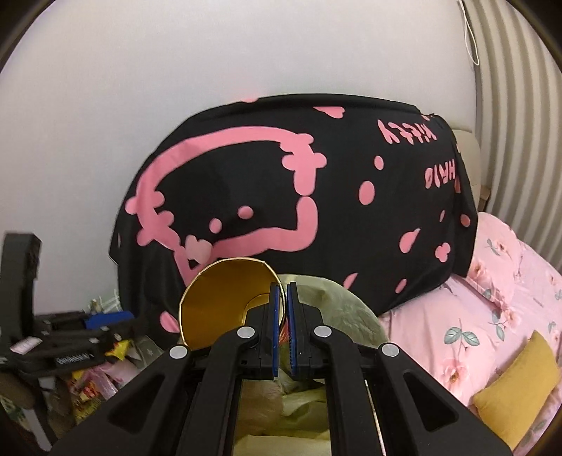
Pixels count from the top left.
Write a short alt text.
A robot gripper works in a bedroom near a black cloth with pink designs.
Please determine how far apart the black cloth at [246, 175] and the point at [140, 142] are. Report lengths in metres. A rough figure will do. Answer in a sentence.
They're about 0.20 meters apart.
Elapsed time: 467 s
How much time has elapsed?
467 seconds
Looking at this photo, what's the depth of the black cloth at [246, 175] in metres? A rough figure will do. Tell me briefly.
Maybe 0.28 meters.
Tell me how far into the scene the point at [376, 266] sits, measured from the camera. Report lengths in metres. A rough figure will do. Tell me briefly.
0.44 meters, roughly.
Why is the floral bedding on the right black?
The floral bedding on the right is pink, not black.
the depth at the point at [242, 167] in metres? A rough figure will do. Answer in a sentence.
The camera is 0.28 meters from the point at [242, 167].
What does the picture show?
A dark gripper reaches toward a yellowish round-rimmed object and a pale green bag-like item, with a patterned cloth behind them and floral bedding to the right.
